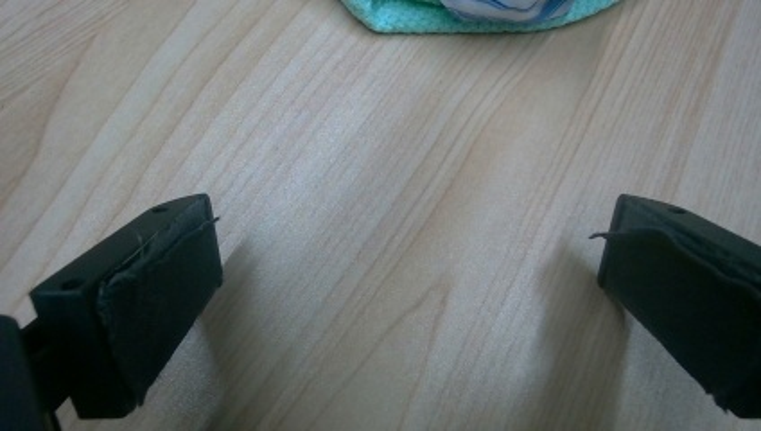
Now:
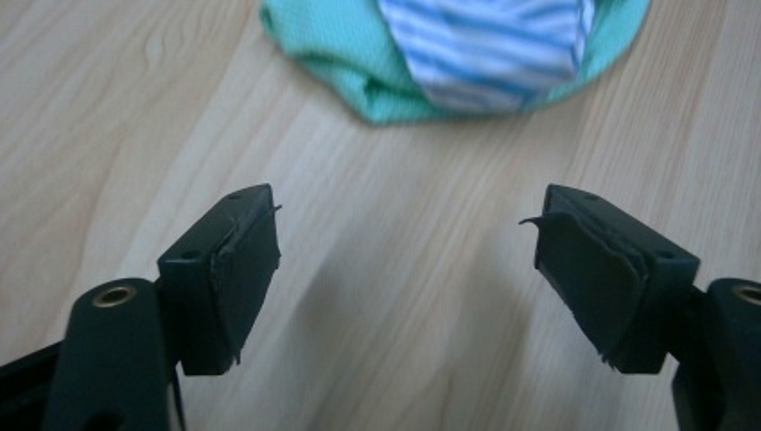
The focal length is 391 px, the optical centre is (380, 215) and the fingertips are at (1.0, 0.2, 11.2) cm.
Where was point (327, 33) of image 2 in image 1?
out of view
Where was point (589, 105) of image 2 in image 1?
[611, 29]
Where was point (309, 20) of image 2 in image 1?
out of view
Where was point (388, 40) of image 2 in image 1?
out of view
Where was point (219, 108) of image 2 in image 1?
[208, 7]
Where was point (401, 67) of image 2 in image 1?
out of view
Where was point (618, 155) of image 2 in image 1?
[638, 84]
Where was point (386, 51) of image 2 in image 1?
out of view
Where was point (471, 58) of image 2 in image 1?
out of view
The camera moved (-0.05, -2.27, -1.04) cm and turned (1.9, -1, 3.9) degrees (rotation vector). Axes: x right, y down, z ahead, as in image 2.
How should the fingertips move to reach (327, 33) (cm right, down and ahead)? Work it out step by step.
Match in image 1: out of view, so can't triangulate
Estimated depth ≈ 13.2 cm
Right of the camera = (x − centre x) × depth ÷ focal length = (327 − 380) × 13.2 ÷ 391 = -1.8 cm
Down from the camera = (y − centre y) × depth ÷ focal length = (33 − 215) × 13.2 ÷ 391 = -6.1 cm
From the fingertips = (right, down, depth) − fingertips = (-1.8, -6.1, 13.2) − (1.0, 0.2, 11.2) = (-2.8, -6.3, 2.0) cm
Would closing now pinch that exact spot? no
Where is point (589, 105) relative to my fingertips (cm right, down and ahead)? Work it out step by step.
Match in image 1: (611, 29)
Lens distortion: small
Corrected for the turn = (611, 29) rotated by (-1.9, 1, -3.9) degrees = (604, 28)
Parallax in y = 28 − 105 = -77 px
Pixels from centre = 28 − 215 = -187 px
Depth = (focal length × move down − pixels from centre × move ahead) ÷ parallax = (391 × (-2.27) − (-187) × (-1.04)) ÷ (-77) = (-887.57 − 194.48) ÷ (-77) = -1082.05 ÷ (-77) = 14.1 cm
Right of the camera = (x − centre x) × depth ÷ focal length = (589 − 380) × 14.1 ÷ 391 = 7.5 cm
Down from the camera = (y − centre y) × depth ÷ focal length = (105 − 215) × 14.1 ÷ 391 = -4.0 cm
From the fingertips = (right, down, depth) − fingertips = (7.5, -4.0, 14.1) − (1.0, 0.2, 11.2) = (6.5, -4.2, 2.9) cm
Would closing now pinch that exact spot? no
